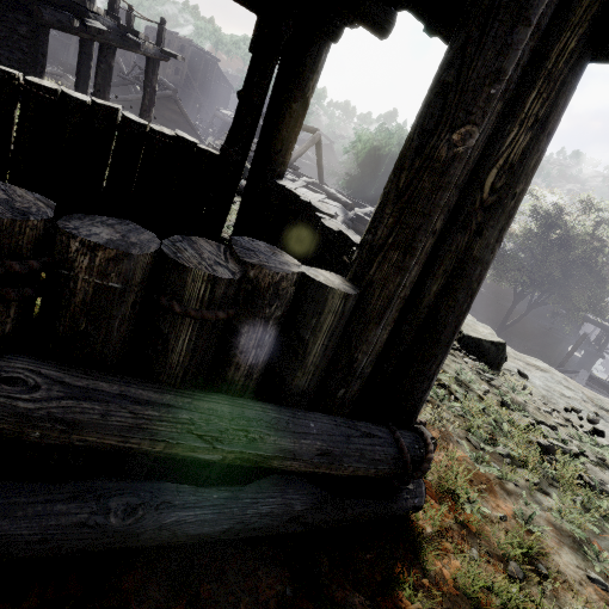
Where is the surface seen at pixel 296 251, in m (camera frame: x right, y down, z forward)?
(-0.08, -0.50, 3.54)

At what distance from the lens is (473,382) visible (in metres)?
4.25

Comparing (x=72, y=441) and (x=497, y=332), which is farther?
(x=497, y=332)

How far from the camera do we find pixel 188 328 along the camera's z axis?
1.19 m

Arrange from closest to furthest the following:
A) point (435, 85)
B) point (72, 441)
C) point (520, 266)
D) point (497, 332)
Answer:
point (72, 441)
point (435, 85)
point (520, 266)
point (497, 332)

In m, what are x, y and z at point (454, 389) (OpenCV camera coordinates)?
(1.51, 0.85, 4.02)

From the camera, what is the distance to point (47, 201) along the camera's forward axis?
3.48 feet

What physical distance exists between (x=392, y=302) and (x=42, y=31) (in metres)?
13.1

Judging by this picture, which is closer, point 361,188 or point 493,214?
point 493,214

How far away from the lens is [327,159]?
53.4 meters

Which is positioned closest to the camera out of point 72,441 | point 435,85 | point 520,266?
point 72,441

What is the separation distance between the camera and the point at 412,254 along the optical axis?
1.61 m

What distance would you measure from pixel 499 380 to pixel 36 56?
43.9 ft

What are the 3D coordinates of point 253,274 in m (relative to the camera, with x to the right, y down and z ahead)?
(-0.18, -0.11, 1.32)

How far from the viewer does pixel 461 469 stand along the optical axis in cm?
263

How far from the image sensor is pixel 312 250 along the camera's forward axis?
3.01 meters

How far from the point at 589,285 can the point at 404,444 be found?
3216 cm

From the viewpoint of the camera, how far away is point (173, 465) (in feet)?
4.87

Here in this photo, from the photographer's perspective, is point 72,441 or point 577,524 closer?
point 72,441

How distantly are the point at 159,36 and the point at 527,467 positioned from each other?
1384 cm

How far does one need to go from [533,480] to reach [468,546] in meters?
1.12

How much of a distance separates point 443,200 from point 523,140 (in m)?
0.44

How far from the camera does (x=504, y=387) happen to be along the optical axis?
15.8 feet
